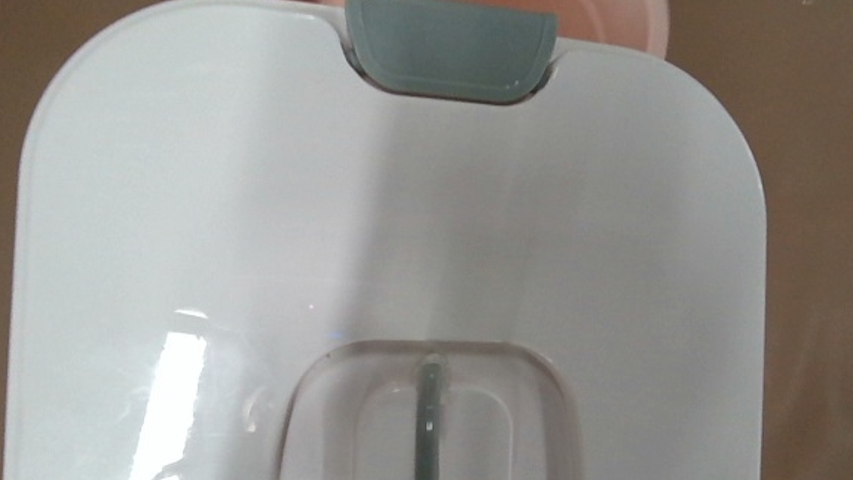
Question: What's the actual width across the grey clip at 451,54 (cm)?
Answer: 2.6 cm

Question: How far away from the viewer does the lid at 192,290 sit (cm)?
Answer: 16.5 cm

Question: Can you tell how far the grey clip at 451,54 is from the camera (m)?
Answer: 0.165 m

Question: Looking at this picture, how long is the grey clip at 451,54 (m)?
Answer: 0.058 m

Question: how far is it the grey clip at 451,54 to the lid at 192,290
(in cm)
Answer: 10.1 cm

